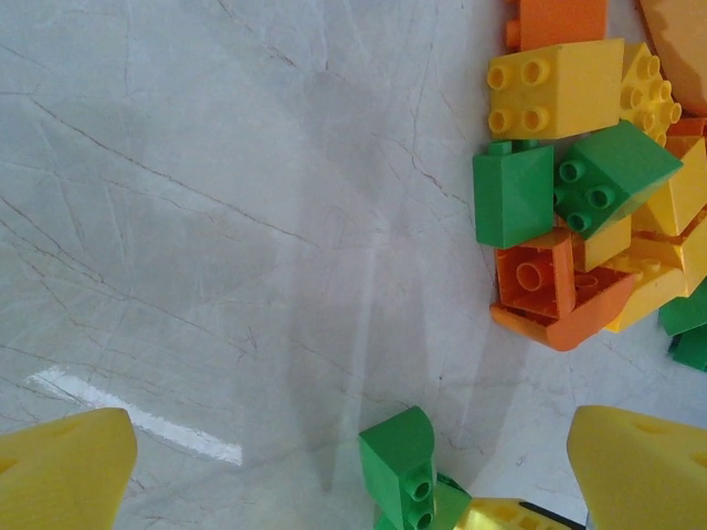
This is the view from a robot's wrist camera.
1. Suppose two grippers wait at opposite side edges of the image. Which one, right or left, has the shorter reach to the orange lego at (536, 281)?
Right
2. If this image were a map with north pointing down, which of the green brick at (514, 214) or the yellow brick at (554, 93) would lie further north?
The green brick
